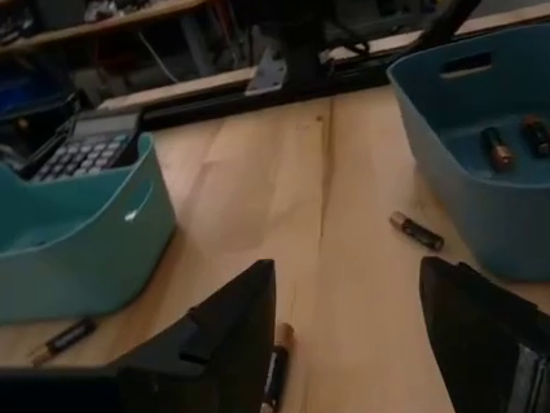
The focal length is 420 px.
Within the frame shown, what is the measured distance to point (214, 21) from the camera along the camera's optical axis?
286.7 centimetres

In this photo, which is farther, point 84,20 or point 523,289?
point 84,20

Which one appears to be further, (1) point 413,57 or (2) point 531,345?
(1) point 413,57

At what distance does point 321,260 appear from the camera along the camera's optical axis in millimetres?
294

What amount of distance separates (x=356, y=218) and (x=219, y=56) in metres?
2.98

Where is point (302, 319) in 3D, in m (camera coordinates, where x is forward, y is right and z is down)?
(0.257, 0.017, 0.069)

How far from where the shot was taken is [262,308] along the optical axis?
3.34 inches

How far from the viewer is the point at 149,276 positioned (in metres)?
0.33

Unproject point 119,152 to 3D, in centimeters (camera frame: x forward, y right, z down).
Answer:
(49.9, -17.9, -6.3)

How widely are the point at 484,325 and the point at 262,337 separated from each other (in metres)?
0.04

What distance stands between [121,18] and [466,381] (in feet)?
8.51

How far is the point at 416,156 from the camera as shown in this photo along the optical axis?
1.116ft

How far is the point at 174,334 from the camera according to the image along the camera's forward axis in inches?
2.65

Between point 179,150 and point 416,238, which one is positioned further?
point 179,150

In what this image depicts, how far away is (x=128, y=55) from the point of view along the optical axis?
3.24m

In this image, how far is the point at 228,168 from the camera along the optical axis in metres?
0.44

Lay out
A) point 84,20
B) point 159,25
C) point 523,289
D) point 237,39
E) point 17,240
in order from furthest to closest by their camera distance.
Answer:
point 237,39
point 159,25
point 84,20
point 17,240
point 523,289

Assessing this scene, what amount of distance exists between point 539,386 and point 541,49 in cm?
34.1

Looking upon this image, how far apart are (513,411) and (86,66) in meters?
3.81

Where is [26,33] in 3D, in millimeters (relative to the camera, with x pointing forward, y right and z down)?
(2686, -1531, -1073)

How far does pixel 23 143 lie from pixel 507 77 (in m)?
2.52

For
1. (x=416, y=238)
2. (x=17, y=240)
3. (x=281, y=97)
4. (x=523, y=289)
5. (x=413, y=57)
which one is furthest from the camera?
(x=281, y=97)

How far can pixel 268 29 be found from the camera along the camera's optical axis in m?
0.49
